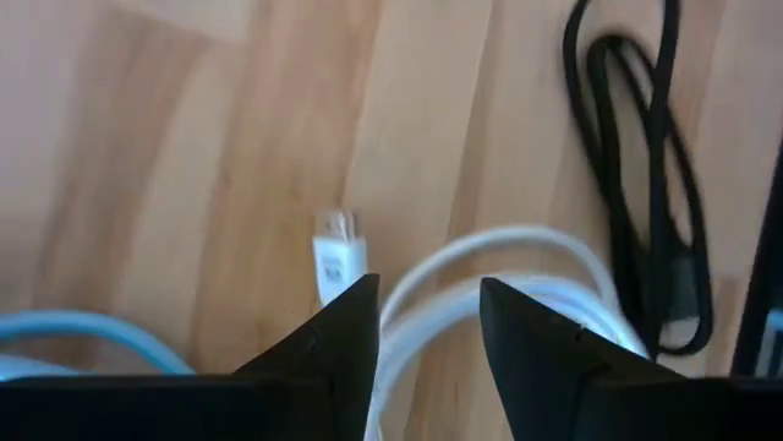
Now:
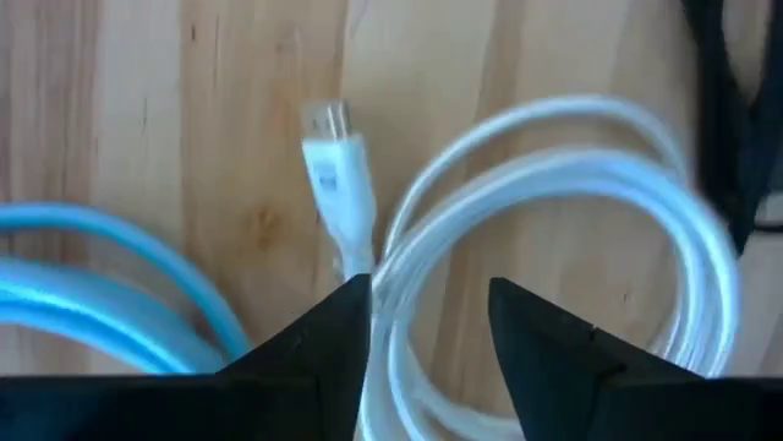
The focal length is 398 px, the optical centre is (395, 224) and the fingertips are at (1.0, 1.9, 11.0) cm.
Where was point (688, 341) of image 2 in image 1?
out of view
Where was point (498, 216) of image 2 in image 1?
[461, 327]
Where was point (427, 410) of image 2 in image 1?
out of view
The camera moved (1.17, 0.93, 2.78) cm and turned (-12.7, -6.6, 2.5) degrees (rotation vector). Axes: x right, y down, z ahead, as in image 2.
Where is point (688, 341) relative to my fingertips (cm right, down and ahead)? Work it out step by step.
Match in image 1: out of view, so can't triangulate
Depth ≈ 14.3 cm
Right of the camera ≈ 10.7 cm
Down from the camera ≈ 4.2 cm
Offset = (right, down, depth) − fingertips = (10.7, 4.2, 14.3) − (1.0, 1.9, 11.0) = (9.7, 2.3, 3.3) cm
If I closed now, would that point be between the fingertips? no
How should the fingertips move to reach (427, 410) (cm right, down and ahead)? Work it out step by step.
Match in image 1: out of view, so can't triangulate
Depth ≈ 14.5 cm
Right of the camera = (x − centre x) × depth / focal length = (427 − 395) × 14.5 / 398 = 1.2 cm
Down from the camera = (y − centre y) × depth / focal length = (410 − 224) × 14.5 / 398 = 6.8 cm
Offset = (right, down, depth) − fingertips = (1.2, 6.8, 14.5) − (1.0, 1.9, 11.0) = (0.2, 4.9, 3.5) cm
If I closed now, would that point be between the fingertips? no
